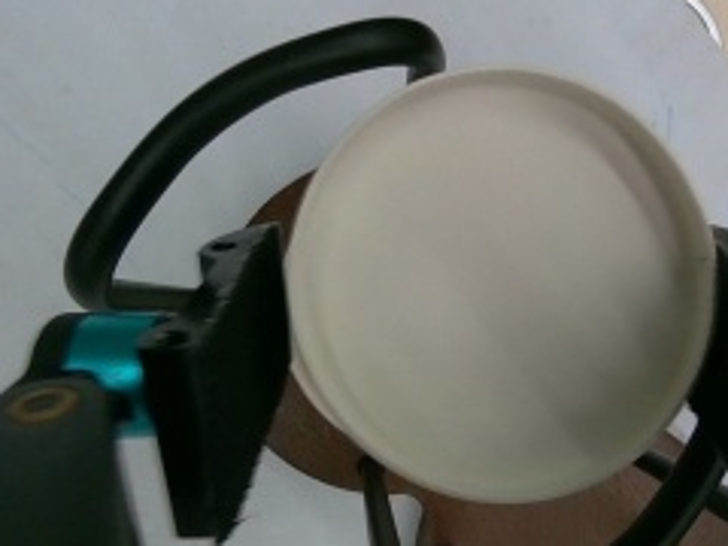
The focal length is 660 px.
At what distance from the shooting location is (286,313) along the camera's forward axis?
10.5 centimetres

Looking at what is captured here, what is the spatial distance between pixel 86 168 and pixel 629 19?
0.189 meters

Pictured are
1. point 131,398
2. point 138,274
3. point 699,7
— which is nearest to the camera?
point 131,398

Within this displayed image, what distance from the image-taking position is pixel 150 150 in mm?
92

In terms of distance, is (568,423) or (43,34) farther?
(43,34)

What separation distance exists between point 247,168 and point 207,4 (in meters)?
0.055

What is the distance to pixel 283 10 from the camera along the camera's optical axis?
0.737ft

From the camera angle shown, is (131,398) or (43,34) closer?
(131,398)

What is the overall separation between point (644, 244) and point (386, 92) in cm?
14.6

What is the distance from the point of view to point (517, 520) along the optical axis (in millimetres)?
203

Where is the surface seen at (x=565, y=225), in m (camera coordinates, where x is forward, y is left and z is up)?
(0.092, -0.029, 0.007)

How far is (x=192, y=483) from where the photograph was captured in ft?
0.256

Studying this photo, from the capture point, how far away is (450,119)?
0.311 feet

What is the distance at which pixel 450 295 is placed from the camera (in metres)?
0.094

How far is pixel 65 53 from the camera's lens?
223 mm

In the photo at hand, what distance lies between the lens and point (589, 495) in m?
0.203

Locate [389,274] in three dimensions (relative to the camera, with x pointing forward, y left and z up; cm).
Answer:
(9.5, -0.4, 0.0)

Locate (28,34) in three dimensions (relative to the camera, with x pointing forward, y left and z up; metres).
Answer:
(0.223, 0.106, 0.075)

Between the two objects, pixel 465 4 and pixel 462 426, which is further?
pixel 465 4

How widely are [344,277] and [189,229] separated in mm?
136

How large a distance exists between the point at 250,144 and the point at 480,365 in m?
0.150

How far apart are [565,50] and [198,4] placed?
12.3 cm

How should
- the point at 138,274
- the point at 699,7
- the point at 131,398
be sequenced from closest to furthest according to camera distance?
the point at 131,398, the point at 138,274, the point at 699,7
